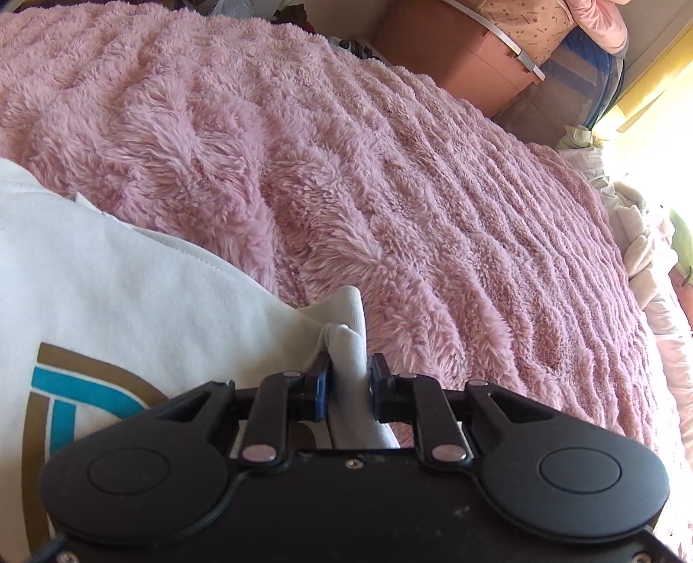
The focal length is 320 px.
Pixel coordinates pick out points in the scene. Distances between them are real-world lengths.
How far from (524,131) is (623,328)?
0.909m

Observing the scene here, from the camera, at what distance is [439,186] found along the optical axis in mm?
324

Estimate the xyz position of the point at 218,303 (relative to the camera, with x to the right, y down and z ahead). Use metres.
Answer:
(-0.062, 0.009, 0.137)

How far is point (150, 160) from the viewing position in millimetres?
150

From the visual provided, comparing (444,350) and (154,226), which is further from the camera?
(444,350)

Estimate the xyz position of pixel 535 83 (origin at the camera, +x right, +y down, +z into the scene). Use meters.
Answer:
(0.699, -0.776, 0.940)

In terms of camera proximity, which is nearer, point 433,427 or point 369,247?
point 433,427

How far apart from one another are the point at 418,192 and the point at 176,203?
199mm

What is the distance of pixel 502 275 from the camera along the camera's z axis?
0.271m

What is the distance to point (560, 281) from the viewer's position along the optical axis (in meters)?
0.370

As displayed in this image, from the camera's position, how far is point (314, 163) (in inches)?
8.86

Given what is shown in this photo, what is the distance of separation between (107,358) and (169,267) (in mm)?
52

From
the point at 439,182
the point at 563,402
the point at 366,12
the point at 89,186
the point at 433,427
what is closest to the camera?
the point at 433,427

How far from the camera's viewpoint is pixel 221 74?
0.808 ft

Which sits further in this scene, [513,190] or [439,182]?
[513,190]

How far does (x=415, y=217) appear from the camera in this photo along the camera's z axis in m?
0.260

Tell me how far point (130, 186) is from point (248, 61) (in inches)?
10.07

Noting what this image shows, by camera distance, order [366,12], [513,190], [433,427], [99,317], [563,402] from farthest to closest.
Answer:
[366,12], [513,190], [563,402], [99,317], [433,427]

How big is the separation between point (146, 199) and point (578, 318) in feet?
1.520

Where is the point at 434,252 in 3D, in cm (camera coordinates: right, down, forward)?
(5.7, -2.3, 23.3)

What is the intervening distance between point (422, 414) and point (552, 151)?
3.678 feet

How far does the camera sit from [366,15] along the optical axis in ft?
3.334

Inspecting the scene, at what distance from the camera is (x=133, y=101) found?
162 millimetres
